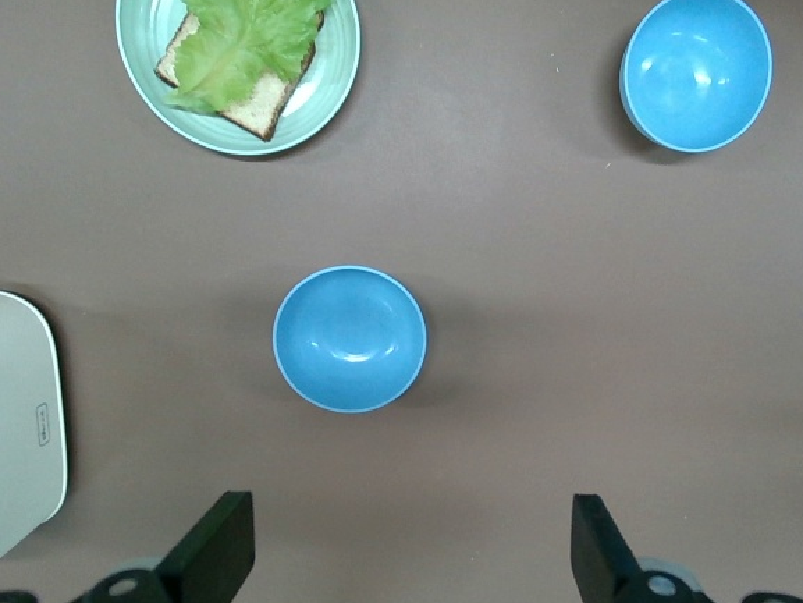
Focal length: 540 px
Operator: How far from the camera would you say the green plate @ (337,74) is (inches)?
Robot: Approx. 18.8in.
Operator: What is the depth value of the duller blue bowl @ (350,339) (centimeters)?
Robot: Approx. 52.5cm.
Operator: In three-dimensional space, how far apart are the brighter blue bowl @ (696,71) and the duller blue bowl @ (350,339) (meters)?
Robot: Approx. 0.417m.
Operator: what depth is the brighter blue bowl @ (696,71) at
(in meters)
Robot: Approx. 0.507m.
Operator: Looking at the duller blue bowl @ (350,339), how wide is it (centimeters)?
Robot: Approx. 13.4cm.
